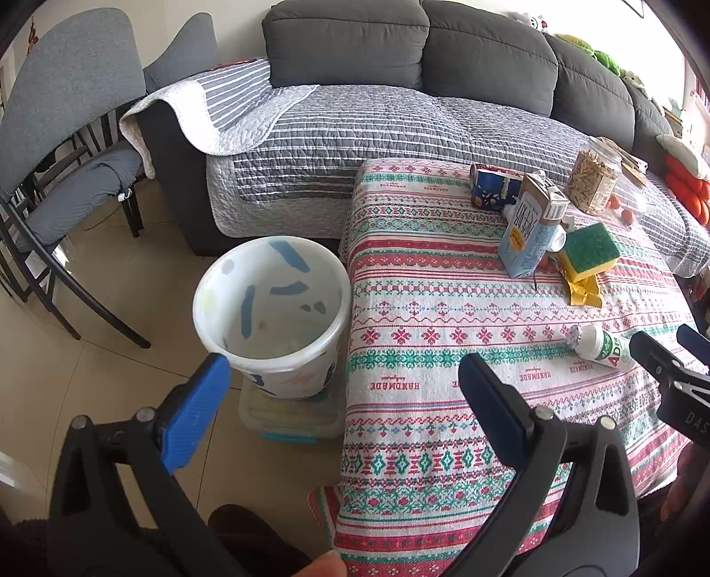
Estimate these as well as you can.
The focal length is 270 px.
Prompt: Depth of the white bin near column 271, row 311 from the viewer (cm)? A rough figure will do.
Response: 45cm

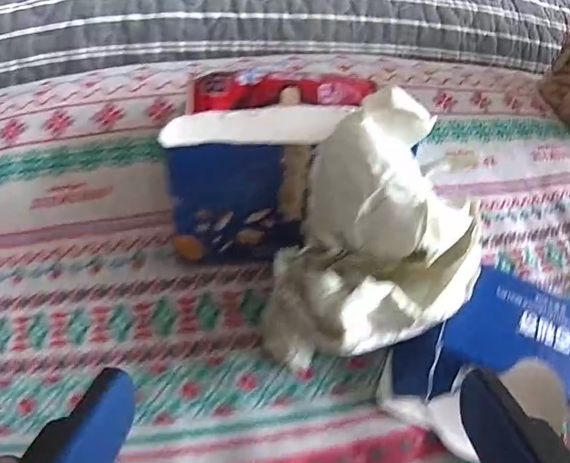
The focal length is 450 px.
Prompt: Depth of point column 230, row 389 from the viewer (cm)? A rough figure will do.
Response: 16cm

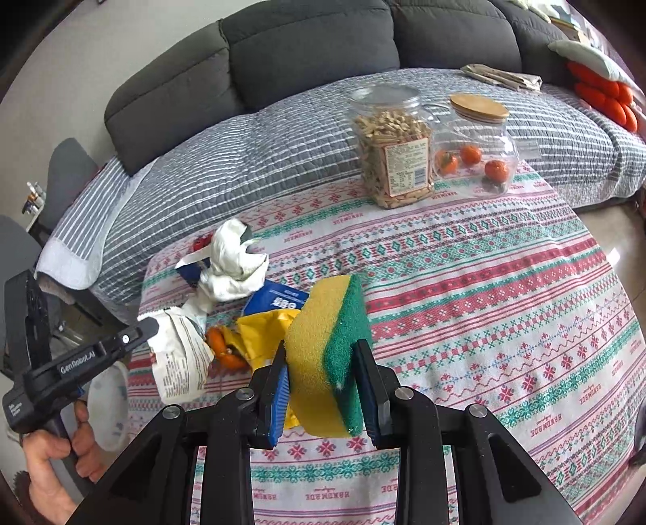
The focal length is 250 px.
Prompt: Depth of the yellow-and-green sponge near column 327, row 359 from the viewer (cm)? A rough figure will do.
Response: 9cm

